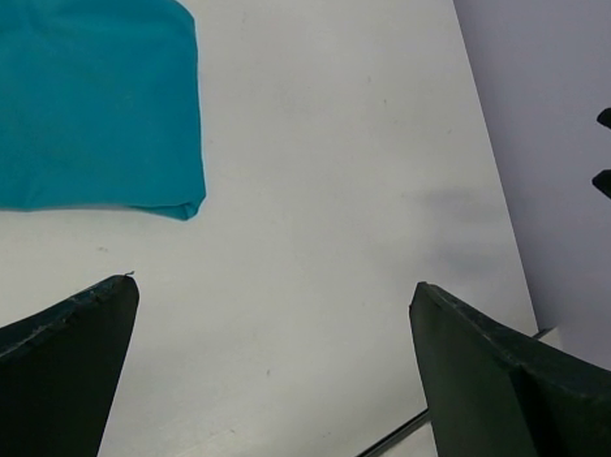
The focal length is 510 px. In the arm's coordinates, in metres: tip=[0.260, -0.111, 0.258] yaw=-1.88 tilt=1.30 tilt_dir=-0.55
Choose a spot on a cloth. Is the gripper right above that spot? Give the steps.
Cloth: at (55, 89)
Where the gripper would land: (33, 348)
Gap right in the picture ≈ -0.024 m (measured parallel to the ground, though from here the point appears right of the landing spot)
Gap up in the picture ≈ 0.167 m
Picture right, in the arm's axes = (cos(yaw), sin(yaw)) = (cos(-1.88), sin(-1.88)) = (-0.304, -0.953)
Picture up, in the arm's axes = (-sin(yaw), cos(yaw)) = (0.953, -0.304)
Move = gap right * picture right + gap up * picture up = -0.024 * (-0.304, -0.953) + 0.167 * (0.953, -0.304) = (0.166, -0.028) m
New position = tip + move = (0.260, -0.111) + (0.166, -0.028) = (0.426, -0.139) m
Length of the move = sqrt(0.166^2 + (-0.028)^2) = 0.168 m
Lined up (within 0.02 m)? 0.168 >= 0.02, so no
